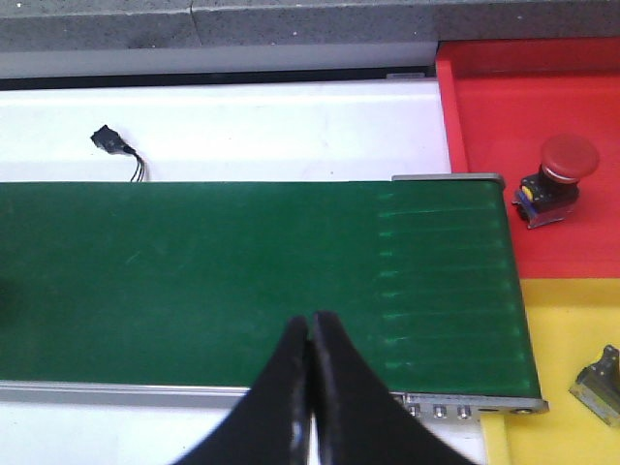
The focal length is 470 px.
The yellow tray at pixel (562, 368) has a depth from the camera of 32.5 centimeters.
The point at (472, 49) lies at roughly 43.6 centimeters from the camera.
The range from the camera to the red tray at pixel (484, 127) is 43.8 centimeters.
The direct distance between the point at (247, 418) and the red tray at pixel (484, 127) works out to 42.0 centimeters.
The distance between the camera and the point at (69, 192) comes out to 35.7 centimeters.
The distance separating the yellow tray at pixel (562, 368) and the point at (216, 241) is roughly 25.1 centimeters.
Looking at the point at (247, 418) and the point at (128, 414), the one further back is the point at (128, 414).
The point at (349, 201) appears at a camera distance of 33.3 centimeters.
